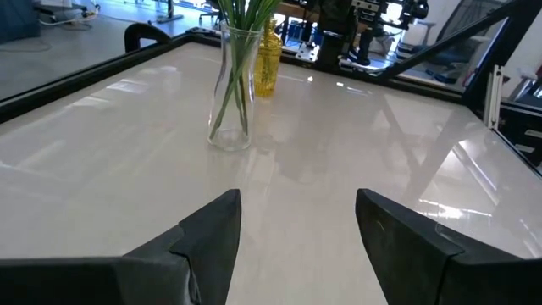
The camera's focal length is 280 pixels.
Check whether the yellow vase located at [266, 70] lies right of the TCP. no
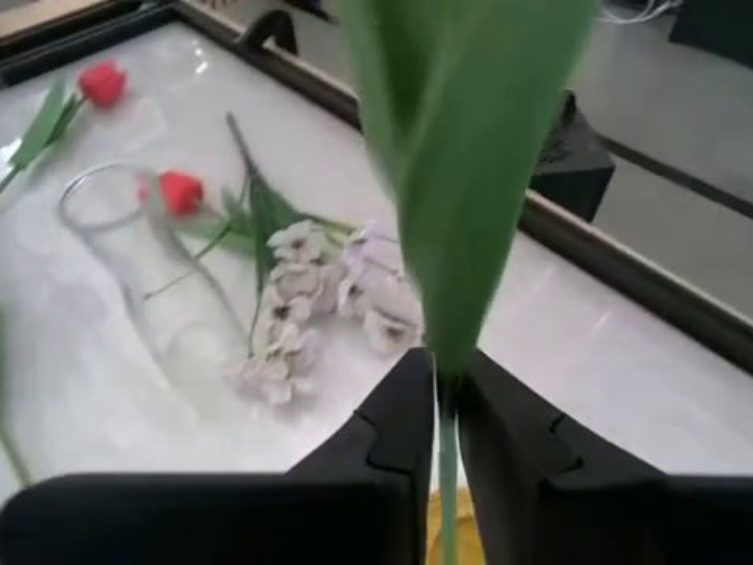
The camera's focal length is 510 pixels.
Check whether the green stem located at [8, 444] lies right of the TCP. no
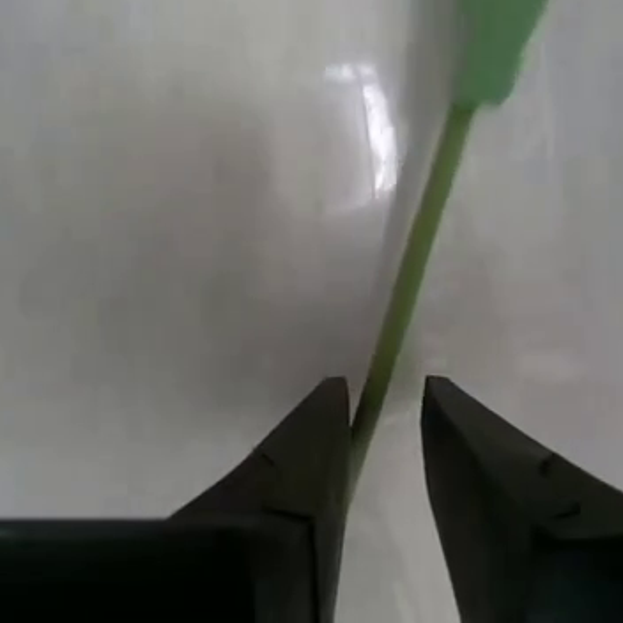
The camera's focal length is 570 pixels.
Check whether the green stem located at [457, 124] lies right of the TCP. yes
